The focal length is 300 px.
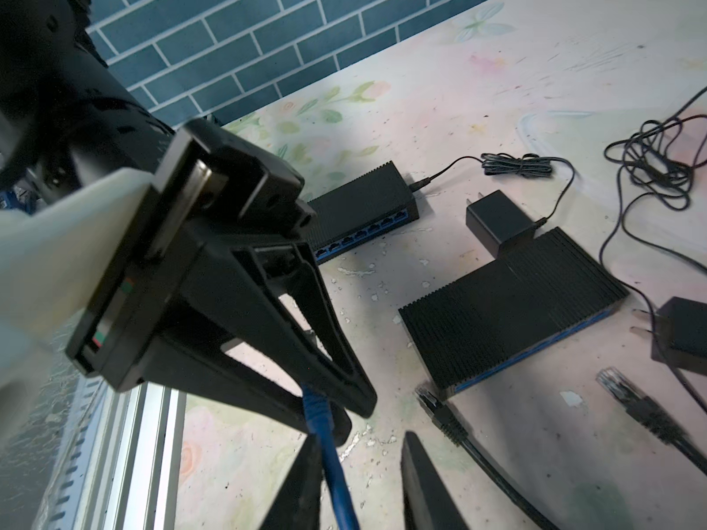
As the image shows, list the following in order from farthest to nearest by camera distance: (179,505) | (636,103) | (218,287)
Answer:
(636,103) > (179,505) > (218,287)

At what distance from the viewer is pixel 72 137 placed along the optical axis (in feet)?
0.375

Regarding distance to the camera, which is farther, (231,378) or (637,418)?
(637,418)

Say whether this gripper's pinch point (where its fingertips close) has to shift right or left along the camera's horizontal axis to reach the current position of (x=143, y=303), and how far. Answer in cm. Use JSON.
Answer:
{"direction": "left", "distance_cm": 7.0}

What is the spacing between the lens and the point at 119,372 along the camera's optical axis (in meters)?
0.105

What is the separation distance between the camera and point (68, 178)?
0.370 ft

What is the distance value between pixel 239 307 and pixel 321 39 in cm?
61.8

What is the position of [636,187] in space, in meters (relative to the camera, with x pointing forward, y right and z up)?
(0.263, 0.251, 0.064)

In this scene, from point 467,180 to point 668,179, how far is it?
162 millimetres

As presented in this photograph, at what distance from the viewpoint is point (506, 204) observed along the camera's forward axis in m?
0.262

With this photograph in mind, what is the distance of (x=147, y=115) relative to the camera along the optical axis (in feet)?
0.452

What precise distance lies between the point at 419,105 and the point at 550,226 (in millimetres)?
249

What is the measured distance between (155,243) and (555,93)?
1.441 ft

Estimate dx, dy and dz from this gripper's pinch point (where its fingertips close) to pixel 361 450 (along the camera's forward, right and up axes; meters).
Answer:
(0.123, 0.006, -0.074)

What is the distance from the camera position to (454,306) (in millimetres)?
226

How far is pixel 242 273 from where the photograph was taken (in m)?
0.097

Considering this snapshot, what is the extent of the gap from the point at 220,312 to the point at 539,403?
21.3 centimetres

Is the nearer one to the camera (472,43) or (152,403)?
(152,403)

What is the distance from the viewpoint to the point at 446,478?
0.629 ft

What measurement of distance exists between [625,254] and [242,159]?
0.946 feet

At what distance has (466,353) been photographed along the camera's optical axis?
20.6 centimetres

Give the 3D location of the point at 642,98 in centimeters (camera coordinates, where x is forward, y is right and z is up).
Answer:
(31.6, 30.4, 16.4)

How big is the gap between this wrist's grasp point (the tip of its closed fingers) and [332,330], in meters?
0.050

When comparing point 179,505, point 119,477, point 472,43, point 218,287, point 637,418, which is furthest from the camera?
point 472,43

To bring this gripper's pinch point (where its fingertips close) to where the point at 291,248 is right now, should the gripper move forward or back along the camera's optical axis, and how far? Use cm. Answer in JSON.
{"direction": "forward", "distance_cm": 4.7}

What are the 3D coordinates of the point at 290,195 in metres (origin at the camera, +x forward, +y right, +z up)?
(0.134, -0.028, 0.028)

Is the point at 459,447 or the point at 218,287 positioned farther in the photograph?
the point at 459,447
